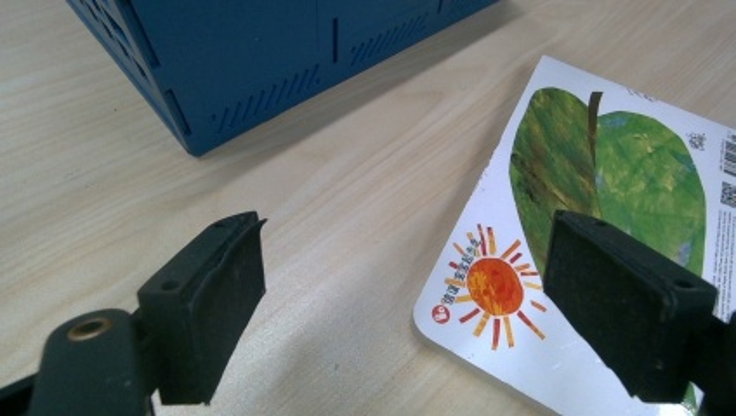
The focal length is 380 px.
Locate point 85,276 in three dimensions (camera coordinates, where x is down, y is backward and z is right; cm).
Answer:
(2.7, -14.5, -10.9)

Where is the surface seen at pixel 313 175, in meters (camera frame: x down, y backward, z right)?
(-0.015, -0.179, -0.025)

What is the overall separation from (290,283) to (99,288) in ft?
0.24

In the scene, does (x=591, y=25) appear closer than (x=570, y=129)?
No

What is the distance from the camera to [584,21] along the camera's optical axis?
0.892 ft

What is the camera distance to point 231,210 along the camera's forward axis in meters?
0.17

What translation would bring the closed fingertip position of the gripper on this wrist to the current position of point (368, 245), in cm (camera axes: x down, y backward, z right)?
(1.0, -5.0, -1.0)

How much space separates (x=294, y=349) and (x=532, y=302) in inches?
3.63

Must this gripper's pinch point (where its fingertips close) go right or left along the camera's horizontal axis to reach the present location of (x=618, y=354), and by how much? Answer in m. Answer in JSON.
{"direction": "right", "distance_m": 0.039}

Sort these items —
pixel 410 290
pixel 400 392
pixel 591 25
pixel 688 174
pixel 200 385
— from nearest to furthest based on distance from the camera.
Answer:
pixel 200 385, pixel 400 392, pixel 410 290, pixel 688 174, pixel 591 25

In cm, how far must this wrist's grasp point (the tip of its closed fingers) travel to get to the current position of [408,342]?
5.4

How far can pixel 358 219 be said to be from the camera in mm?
169

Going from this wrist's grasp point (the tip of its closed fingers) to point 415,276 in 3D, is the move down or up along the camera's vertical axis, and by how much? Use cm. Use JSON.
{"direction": "down", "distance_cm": 2.2}

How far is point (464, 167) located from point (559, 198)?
0.05 meters

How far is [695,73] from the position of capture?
0.822 ft

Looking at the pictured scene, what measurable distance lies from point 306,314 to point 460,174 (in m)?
0.10

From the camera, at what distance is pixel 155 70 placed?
134 millimetres

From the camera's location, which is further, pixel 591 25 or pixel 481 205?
pixel 591 25

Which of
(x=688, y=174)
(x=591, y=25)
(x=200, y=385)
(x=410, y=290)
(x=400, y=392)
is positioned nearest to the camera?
(x=200, y=385)

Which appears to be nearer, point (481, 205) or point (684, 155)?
point (481, 205)

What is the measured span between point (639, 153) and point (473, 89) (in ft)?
0.30

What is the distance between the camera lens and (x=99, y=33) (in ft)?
0.65

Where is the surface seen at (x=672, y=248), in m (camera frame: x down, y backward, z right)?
(0.018, -0.160, 0.131)

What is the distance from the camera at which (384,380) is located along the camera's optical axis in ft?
0.44

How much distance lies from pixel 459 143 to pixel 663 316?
5.75 inches

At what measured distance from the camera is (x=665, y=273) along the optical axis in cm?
6.6

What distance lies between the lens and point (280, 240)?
16.0cm
